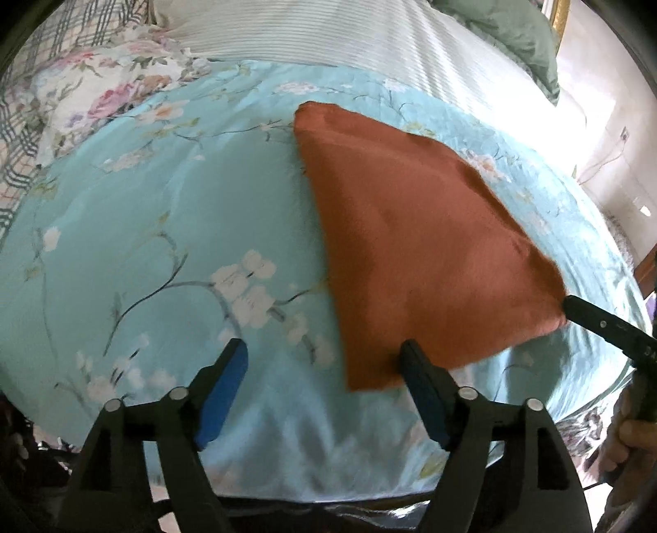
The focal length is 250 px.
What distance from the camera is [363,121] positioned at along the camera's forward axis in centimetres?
27.4

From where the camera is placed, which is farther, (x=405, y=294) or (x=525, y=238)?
(x=525, y=238)

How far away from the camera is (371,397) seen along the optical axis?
0.429 ft

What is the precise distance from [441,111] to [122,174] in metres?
0.615

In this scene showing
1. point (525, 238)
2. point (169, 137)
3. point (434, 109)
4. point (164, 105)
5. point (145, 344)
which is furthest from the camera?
point (434, 109)

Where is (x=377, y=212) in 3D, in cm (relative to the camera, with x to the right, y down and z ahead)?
(3.8, -4.3, 16.9)

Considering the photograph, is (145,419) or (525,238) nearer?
(145,419)

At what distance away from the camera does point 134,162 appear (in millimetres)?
214

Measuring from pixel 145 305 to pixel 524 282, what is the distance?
29.4 cm

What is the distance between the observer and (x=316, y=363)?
0.134 metres

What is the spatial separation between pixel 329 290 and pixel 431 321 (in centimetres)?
6.6

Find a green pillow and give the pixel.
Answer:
(517, 32)

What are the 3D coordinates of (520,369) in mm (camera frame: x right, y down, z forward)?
(173, 82, 161)

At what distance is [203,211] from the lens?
7.41 inches

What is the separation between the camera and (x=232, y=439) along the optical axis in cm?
11.2

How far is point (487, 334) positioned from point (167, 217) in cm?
25.4

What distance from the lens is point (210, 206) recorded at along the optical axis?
0.193 metres

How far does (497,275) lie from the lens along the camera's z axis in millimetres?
167
